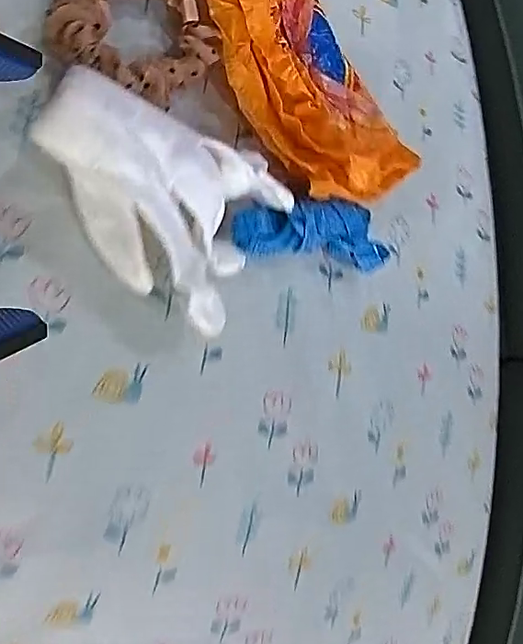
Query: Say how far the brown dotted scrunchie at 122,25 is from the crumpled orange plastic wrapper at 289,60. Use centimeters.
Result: approx. 7.6 cm
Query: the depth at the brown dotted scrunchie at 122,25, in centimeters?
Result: approx. 20.8 cm
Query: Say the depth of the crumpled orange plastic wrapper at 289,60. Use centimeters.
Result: approx. 23.5 cm
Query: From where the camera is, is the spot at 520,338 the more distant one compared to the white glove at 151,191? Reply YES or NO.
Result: YES
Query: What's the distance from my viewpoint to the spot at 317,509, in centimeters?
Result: approx. 26.7 cm
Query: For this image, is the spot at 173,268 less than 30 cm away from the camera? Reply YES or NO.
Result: YES
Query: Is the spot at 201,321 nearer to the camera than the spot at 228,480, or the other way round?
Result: the spot at 201,321
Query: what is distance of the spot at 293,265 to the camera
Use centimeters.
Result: approx. 25.8 cm
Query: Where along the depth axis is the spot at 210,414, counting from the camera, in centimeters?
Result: approx. 23.4 cm
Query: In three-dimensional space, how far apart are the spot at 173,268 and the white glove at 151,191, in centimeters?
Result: approx. 2.8 cm
